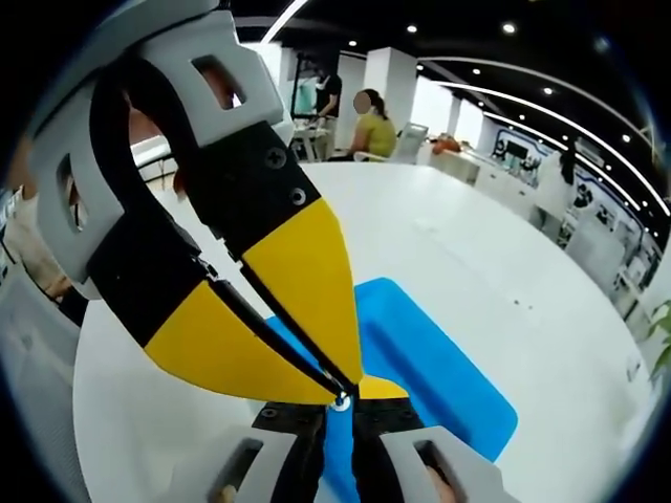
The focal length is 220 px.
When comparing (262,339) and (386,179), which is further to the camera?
(386,179)

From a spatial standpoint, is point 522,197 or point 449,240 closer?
point 449,240

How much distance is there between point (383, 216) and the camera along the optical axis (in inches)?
15.90

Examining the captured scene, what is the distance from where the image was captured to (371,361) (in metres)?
0.179

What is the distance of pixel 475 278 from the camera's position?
0.951 ft

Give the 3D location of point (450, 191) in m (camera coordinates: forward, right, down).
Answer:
(0.634, 0.367, -0.250)

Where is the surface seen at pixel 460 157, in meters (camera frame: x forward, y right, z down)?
(2.185, 1.500, -1.346)

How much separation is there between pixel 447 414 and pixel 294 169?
19.7 centimetres

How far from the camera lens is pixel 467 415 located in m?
0.125

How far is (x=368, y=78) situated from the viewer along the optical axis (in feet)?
8.982

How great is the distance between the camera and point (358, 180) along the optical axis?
0.559 meters

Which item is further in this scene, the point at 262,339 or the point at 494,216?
the point at 494,216

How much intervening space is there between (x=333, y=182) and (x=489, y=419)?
547 millimetres

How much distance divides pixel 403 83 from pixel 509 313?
4081mm

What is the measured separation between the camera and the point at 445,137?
2.303 meters

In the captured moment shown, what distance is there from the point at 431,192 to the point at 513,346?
50.2 centimetres

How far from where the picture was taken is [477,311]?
0.238 meters

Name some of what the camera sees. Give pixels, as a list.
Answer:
- small ring (338, 400)
